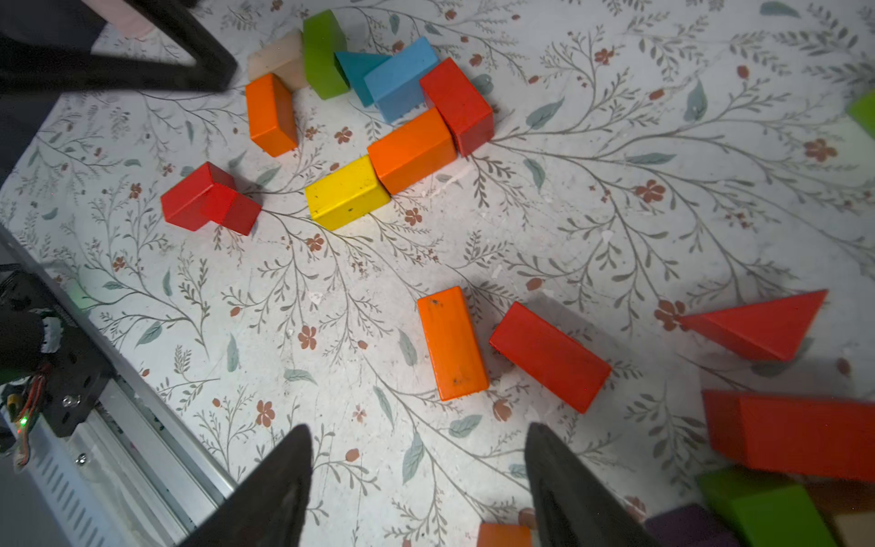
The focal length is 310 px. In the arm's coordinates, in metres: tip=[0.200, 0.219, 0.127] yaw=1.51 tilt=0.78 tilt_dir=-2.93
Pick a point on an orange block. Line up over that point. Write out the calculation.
Orange block: at (414, 151)
Spot straight below the gripper: (471, 401)
Error right in the image ≈ -0.031 m
Error up in the image ≈ 0.162 m
Image right, in the arm's axes = (cos(yaw), sin(yaw)) = (cos(1.51), sin(1.51)) = (0.061, 0.998)
Image up, in the arm's axes = (-sin(yaw), cos(yaw)) = (-0.998, 0.061)
Move = error right * image right + error up * image up = -0.031 * (0.061, 0.998) + 0.162 * (-0.998, 0.061) = (-0.164, -0.021) m
Goal = tip + move = (0.200, 0.219) + (-0.164, -0.021) = (0.036, 0.198) m
Length of the move = sqrt((-0.164)^2 + (-0.021)^2) = 0.165 m
Lined up before the move (within 0.02 m)? 0.165 >= 0.02, so no
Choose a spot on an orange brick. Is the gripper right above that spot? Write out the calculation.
Orange brick: at (457, 361)
Spot straight below the gripper: (471, 401)
Error right in the image ≈ -0.003 m
Error up in the image ≈ 0.024 m
Image right, in the arm's axes = (cos(yaw), sin(yaw)) = (cos(1.51), sin(1.51)) = (0.061, 0.998)
Image up, in the arm's axes = (-sin(yaw), cos(yaw)) = (-0.998, 0.061)
Move = error right * image right + error up * image up = -0.003 * (0.061, 0.998) + 0.024 * (-0.998, 0.061) = (-0.024, -0.002) m
Goal = tip + move = (0.200, 0.219) + (-0.024, -0.002) = (0.176, 0.217) m
Length of the move = sqrt((-0.024)^2 + (-0.002)^2) = 0.024 m
Lined up (within 0.02 m)? 0.024 >= 0.02, so no
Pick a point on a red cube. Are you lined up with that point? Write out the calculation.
Red cube: at (451, 94)
Spot straight below the gripper: (471, 401)
Error right in the image ≈ -0.002 m
Error up in the image ≈ 0.201 m
Image right, in the arm's axes = (cos(yaw), sin(yaw)) = (cos(1.51), sin(1.51)) = (0.061, 0.998)
Image up, in the arm's axes = (-sin(yaw), cos(yaw)) = (-0.998, 0.061)
Move = error right * image right + error up * image up = -0.002 * (0.061, 0.998) + 0.201 * (-0.998, 0.061) = (-0.201, 0.010) m
Goal = tip + move = (0.200, 0.219) + (-0.201, 0.010) = (-0.001, 0.229) m
Length of the move = sqrt((-0.201)^2 + 0.010^2) = 0.201 m
Lined up (within 0.02 m)? 0.201 >= 0.02, so no
